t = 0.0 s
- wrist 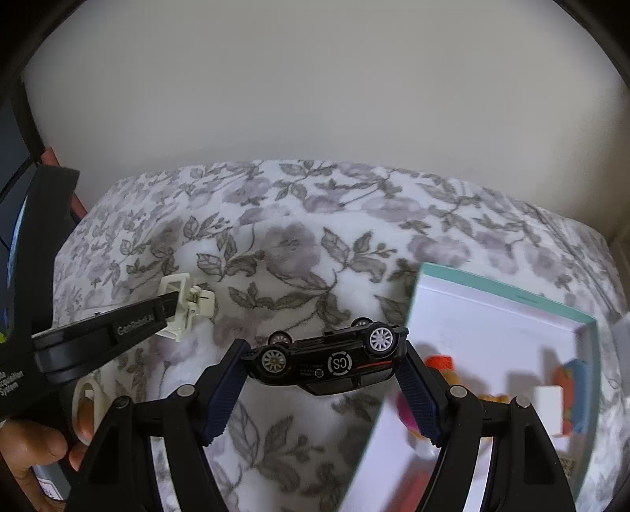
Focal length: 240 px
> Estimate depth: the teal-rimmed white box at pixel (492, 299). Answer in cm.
18.0
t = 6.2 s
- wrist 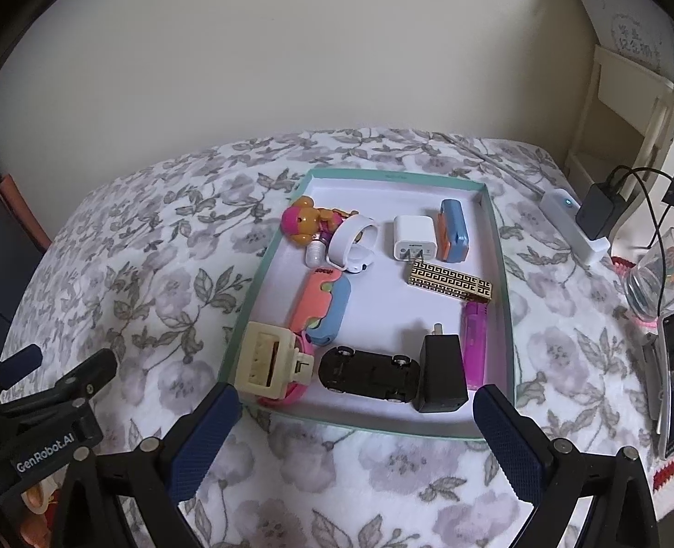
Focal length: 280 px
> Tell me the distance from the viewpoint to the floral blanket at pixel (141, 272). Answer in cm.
34.1
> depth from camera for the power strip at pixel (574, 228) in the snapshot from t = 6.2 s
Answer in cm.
26.2
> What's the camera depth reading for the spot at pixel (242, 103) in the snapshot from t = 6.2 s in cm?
48.9
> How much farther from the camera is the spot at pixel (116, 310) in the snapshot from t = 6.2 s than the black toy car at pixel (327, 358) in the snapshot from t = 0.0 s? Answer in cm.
21.8
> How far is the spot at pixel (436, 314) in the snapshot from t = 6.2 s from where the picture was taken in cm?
24.4
